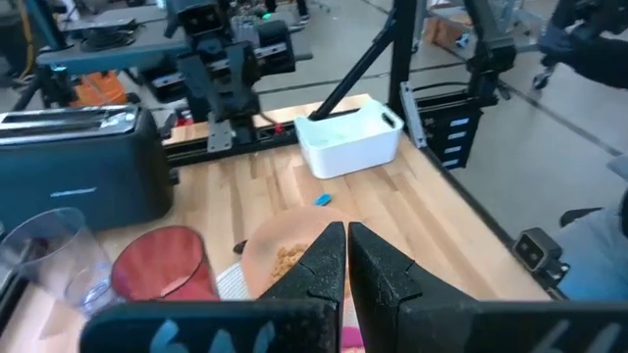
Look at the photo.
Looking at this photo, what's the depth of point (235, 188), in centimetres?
62.9 centimetres
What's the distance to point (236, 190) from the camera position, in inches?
24.6 inches
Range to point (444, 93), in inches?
32.9 inches
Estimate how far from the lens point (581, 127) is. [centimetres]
208.6 centimetres
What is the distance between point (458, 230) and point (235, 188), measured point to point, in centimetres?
41.1 centimetres
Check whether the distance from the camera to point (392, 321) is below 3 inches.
yes
